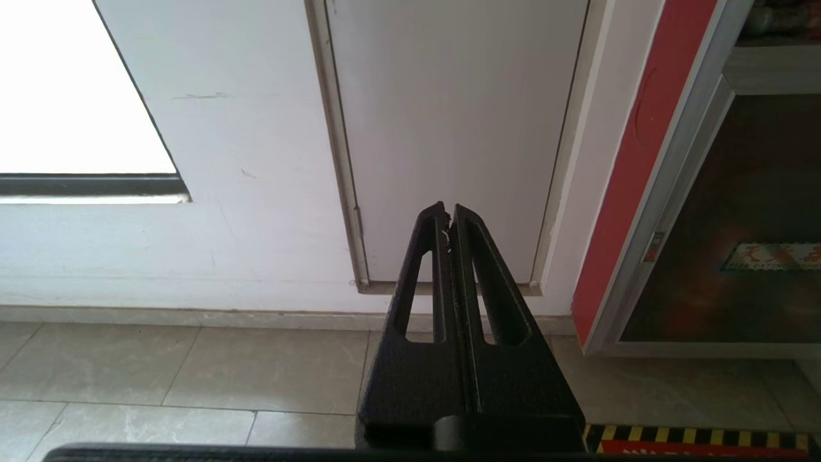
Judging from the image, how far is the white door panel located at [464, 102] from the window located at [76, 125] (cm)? 100.0 cm
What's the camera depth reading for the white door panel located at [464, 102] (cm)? 93.1 cm
